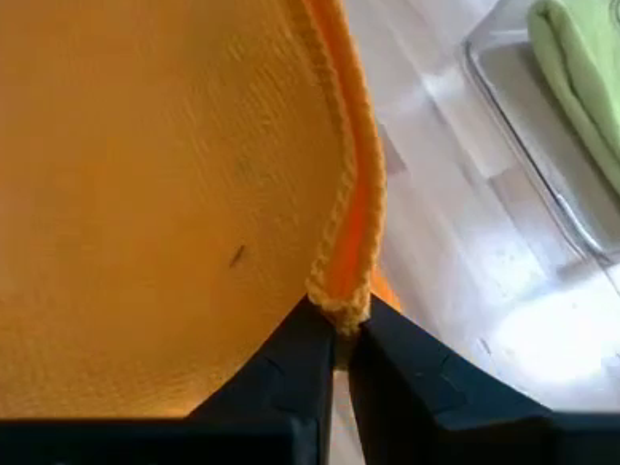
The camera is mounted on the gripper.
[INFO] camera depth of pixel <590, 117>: 12 inches
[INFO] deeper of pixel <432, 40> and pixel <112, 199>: pixel <432, 40>
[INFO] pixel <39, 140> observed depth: 6 inches
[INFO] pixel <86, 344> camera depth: 5 inches
